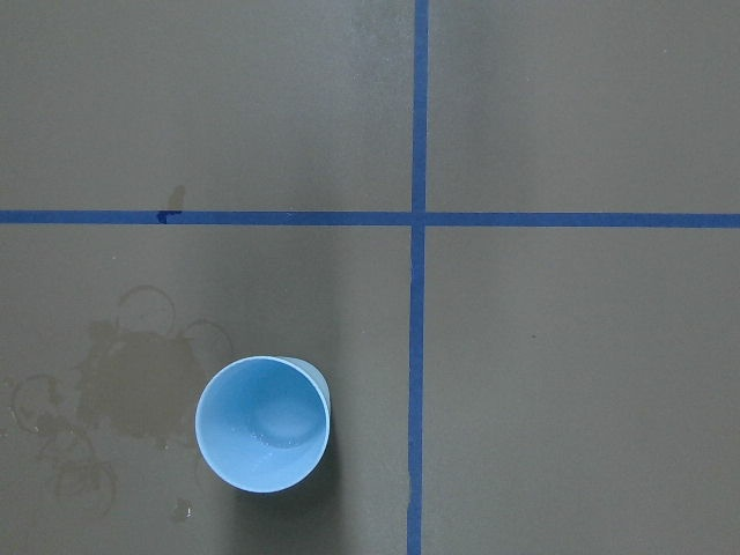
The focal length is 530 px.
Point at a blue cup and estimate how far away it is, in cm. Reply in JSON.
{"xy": [263, 411], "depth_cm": 38.2}
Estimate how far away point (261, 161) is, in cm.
39.4
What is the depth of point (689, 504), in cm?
36.9
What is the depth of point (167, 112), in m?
0.398
